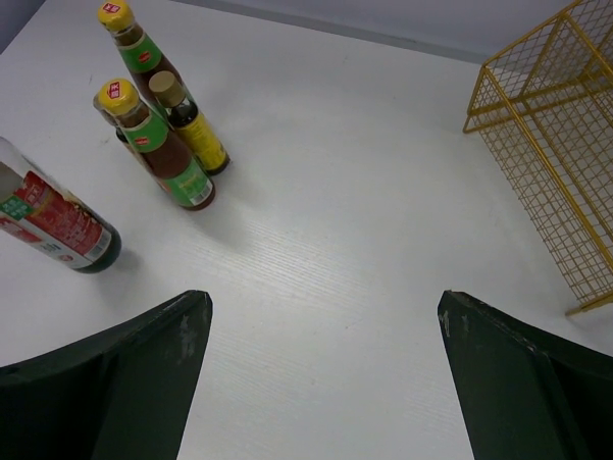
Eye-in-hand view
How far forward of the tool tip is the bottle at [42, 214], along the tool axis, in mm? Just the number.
171
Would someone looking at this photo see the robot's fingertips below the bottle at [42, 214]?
yes
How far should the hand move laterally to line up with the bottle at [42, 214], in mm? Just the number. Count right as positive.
-254
